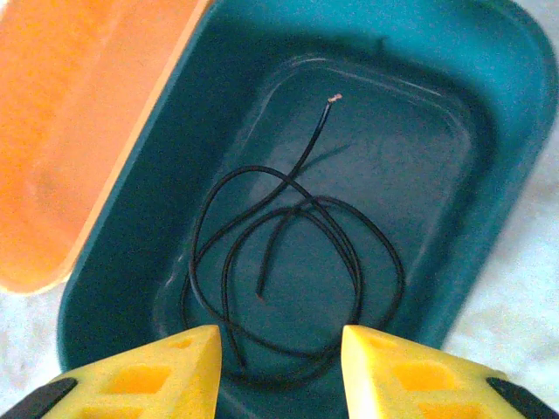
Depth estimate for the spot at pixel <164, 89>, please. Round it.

Around 18 cm.

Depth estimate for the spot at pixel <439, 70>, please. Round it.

Around 18 cm.

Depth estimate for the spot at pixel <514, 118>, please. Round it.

Around 15 cm.

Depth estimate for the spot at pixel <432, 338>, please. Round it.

Around 12 cm.

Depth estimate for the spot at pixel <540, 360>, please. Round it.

Around 16 cm.

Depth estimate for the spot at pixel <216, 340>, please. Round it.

Around 8 cm.

